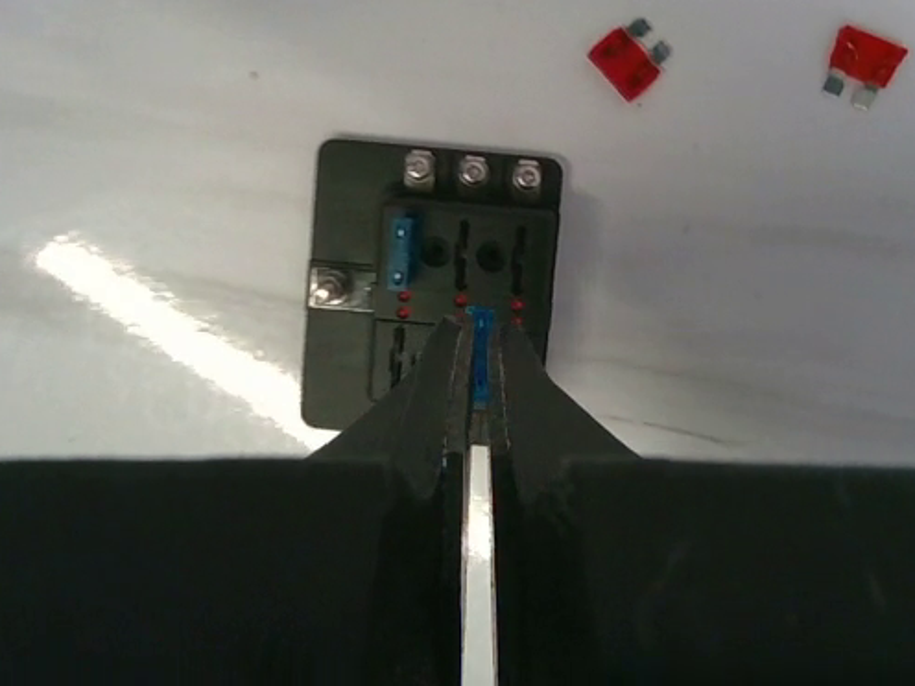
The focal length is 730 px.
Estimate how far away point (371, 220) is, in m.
0.208
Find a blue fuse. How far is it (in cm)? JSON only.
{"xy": [478, 343], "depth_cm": 12.7}
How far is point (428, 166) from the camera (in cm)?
20.4
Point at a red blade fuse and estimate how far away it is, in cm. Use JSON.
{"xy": [864, 58], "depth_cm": 20.1}
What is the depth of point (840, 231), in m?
0.209
